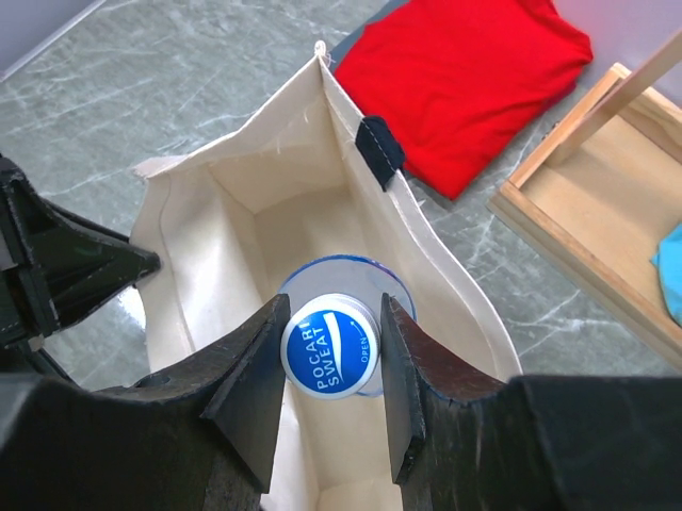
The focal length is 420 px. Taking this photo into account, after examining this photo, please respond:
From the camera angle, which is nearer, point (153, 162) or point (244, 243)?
point (153, 162)

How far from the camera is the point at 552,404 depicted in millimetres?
32

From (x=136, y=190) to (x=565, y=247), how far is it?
0.507m

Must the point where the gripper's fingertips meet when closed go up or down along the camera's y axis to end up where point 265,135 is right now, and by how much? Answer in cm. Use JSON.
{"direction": "up", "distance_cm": 9.8}

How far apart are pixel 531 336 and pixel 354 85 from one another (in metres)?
0.362

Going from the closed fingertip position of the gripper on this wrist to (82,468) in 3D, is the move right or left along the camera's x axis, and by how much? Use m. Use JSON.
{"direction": "left", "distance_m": 0.021}

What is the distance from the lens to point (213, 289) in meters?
0.297

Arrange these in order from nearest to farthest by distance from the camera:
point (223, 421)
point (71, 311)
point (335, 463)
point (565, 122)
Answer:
point (223, 421)
point (71, 311)
point (335, 463)
point (565, 122)

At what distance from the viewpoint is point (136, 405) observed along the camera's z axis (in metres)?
0.045

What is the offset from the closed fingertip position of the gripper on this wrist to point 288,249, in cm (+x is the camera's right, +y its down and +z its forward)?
(-6.7, -2.3, 34.6)

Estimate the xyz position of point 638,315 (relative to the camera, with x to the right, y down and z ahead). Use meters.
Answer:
(0.318, 0.069, 0.456)

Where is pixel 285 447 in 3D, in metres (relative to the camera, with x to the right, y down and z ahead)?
(-0.044, 0.133, 0.284)

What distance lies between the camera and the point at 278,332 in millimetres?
122

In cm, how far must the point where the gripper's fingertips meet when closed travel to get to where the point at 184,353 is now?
15.8

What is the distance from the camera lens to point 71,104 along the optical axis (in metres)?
0.534

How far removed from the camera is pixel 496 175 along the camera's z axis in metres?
0.528

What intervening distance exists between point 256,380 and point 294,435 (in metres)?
0.239

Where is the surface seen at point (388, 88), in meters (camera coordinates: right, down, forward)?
(0.046, -0.194, 0.494)

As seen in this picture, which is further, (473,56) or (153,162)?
(473,56)

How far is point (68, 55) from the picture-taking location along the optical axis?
0.550 m

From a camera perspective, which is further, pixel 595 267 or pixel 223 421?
pixel 595 267

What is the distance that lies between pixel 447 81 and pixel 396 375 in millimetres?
477

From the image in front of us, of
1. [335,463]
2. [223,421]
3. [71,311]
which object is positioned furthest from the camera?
[335,463]

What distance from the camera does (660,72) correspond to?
0.351 meters

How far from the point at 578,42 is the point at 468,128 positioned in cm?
19.3

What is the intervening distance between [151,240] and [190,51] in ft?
1.232

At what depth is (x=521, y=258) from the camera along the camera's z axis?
1.662ft
